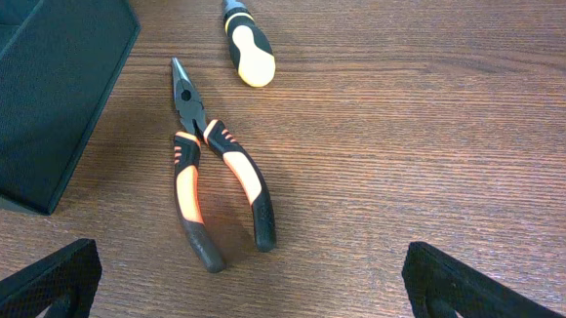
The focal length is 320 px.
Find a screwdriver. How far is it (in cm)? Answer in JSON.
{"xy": [250, 48], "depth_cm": 22.1}
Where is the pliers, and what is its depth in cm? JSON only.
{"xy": [211, 132], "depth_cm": 20.6}
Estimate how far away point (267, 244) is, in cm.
17.0
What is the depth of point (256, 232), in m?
0.173
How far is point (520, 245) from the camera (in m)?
0.167
